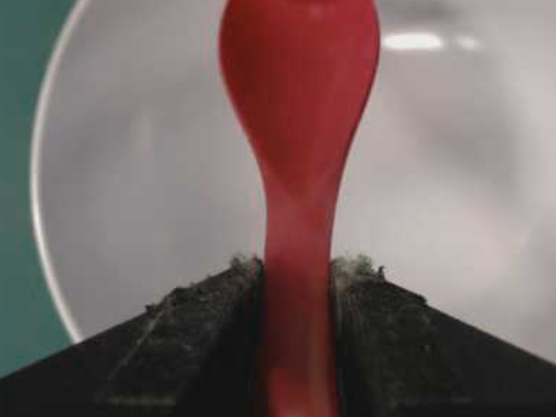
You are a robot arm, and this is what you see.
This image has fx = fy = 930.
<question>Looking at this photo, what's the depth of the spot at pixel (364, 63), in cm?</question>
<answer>17.2 centimeters</answer>
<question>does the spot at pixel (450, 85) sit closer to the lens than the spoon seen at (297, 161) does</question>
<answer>no</answer>
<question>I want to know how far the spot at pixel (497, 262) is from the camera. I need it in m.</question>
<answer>0.251 meters</answer>
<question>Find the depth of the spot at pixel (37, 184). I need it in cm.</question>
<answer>22.7 centimeters</answer>
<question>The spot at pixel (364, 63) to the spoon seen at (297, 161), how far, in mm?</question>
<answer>22 millimeters</answer>
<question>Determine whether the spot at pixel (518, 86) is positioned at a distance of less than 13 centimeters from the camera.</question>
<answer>no</answer>
